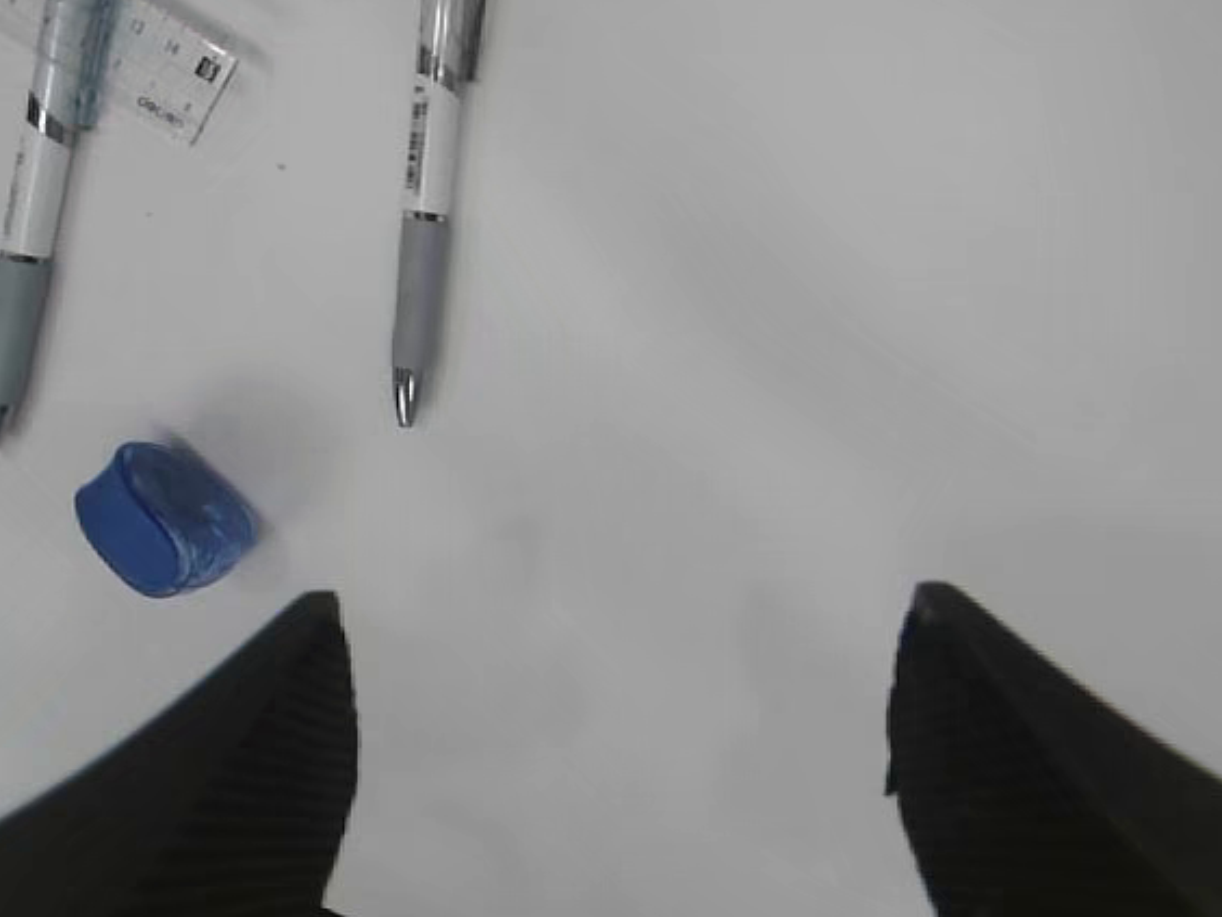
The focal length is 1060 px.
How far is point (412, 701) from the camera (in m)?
0.296
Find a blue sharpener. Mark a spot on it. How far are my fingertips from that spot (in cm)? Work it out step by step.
Where the fingertips would meet: at (616, 618), depth ≈ 12.1 cm
Blue sharpener: at (163, 521), depth ≈ 25.7 cm
Forward = object depth − fingertip depth = 25.7 − 12.1 = 13.6 cm
Right of the fingertips ≈ -11.0 cm
Down from the fingertips ≈ 0.5 cm
Distance = √(forward² + right² + down²) = √(13.6² + (-11.0)² + 0.5²) = 17.5 cm
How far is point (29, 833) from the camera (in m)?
0.073
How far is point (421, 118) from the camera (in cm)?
26.6
